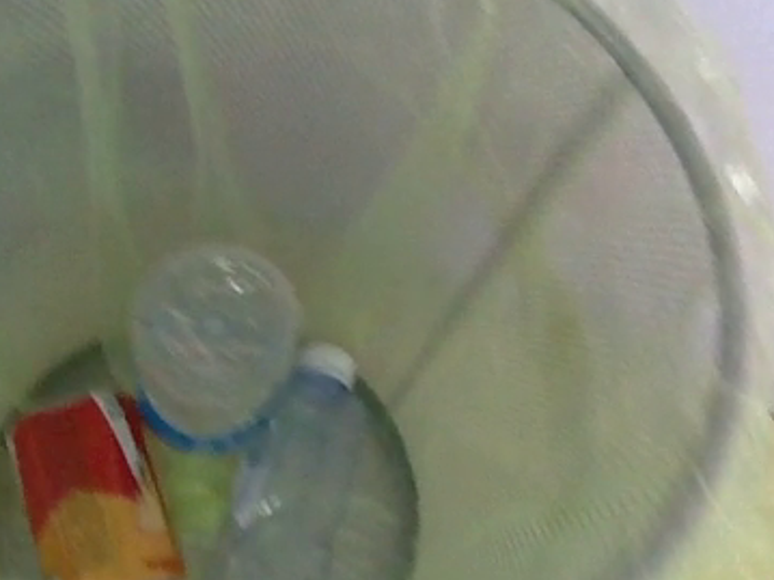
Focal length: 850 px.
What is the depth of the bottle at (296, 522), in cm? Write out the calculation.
True span ≈ 5.4 cm
Edge pixels: (231, 505), (333, 532)
Apparent span = √((333 − 231)² + (532 − 505)²) = 106 px
Distance from the camera = focal length × true span ÷ apparent span = 850 × 5.4 ÷ 106 = 43.3 cm
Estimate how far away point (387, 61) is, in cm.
31.0
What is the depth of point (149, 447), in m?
0.425
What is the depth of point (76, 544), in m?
0.381
